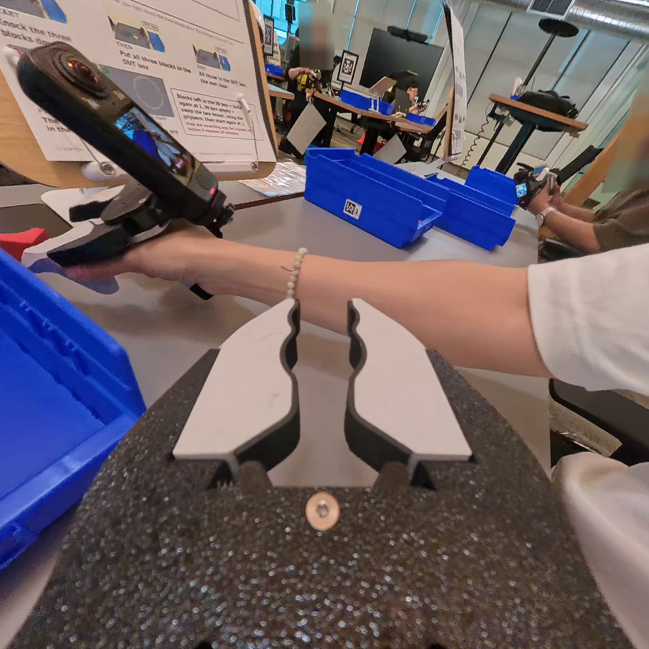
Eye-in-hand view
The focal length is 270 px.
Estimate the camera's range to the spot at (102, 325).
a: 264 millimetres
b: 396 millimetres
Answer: a
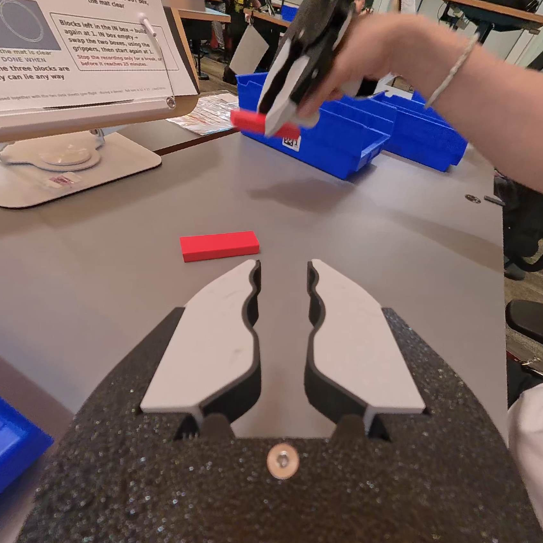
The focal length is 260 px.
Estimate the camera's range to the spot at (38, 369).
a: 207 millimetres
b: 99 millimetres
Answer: a
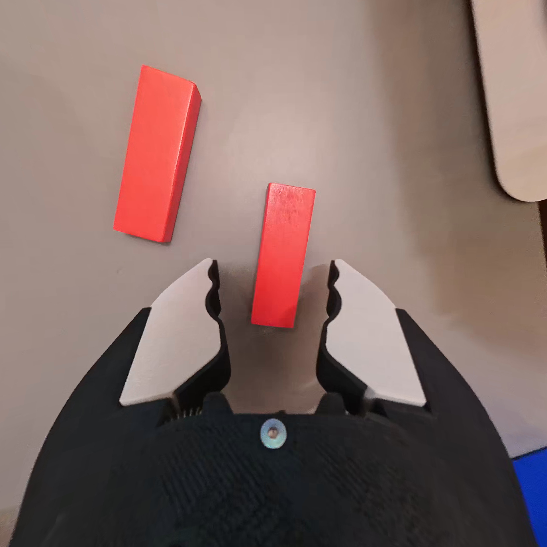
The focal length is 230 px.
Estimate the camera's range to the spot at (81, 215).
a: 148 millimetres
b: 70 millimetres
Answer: a
